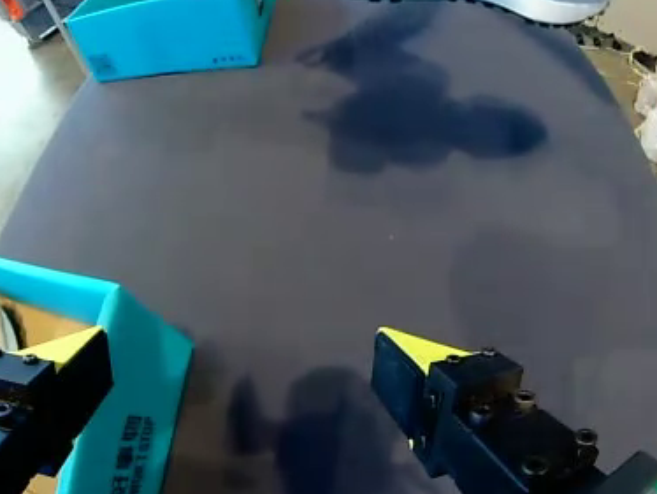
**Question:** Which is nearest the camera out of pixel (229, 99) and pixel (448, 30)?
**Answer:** Pixel (229, 99)

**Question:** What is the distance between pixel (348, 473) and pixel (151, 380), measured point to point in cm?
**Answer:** 17.8 cm

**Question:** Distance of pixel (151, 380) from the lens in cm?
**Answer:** 24.4 cm

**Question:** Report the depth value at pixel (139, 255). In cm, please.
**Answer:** 36.5 cm

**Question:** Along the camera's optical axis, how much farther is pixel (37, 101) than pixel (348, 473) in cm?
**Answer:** 147.5 cm

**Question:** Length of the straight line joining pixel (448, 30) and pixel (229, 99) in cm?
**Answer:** 40.8 cm

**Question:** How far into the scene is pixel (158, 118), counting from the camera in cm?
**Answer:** 46.2 cm

